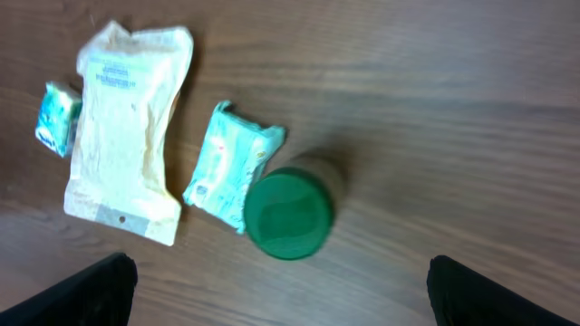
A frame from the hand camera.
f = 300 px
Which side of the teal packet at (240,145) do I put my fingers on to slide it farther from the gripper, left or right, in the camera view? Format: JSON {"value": "right"}
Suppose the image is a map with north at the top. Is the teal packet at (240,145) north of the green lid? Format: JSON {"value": "yes"}
